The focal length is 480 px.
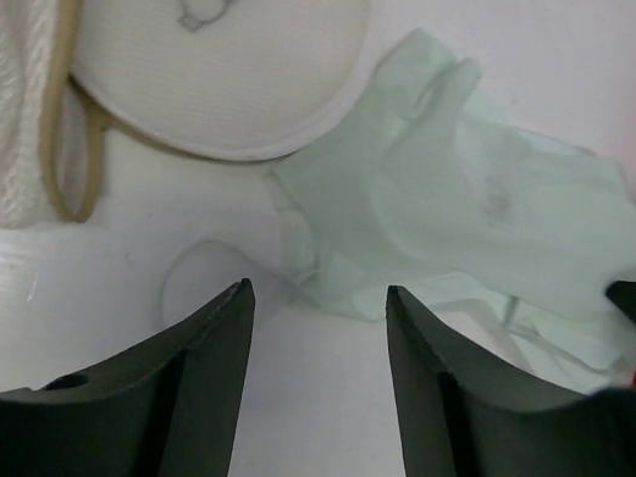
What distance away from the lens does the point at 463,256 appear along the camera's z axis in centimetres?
30.8

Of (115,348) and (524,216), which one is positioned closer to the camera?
(115,348)

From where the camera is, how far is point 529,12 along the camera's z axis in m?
0.299

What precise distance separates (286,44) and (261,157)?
5.6 centimetres

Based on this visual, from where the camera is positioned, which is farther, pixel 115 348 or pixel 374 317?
pixel 374 317

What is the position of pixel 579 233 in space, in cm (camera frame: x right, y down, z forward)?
(19.0, -0.4, 33.8)

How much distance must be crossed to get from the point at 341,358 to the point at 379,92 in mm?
153

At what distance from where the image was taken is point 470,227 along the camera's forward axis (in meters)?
0.307

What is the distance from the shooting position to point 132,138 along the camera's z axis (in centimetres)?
21.2

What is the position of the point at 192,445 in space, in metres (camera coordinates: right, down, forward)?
(-0.024, 0.039, 0.091)

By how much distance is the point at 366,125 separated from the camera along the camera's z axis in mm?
260

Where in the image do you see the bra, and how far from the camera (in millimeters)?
(462, 209), 301 millimeters

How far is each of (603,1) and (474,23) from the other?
0.409ft

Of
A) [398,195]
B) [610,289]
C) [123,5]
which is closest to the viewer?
[123,5]

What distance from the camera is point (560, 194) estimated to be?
0.340m

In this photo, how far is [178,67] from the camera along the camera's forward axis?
8.30 inches

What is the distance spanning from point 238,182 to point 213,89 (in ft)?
0.147

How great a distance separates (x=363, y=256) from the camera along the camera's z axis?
27.5cm
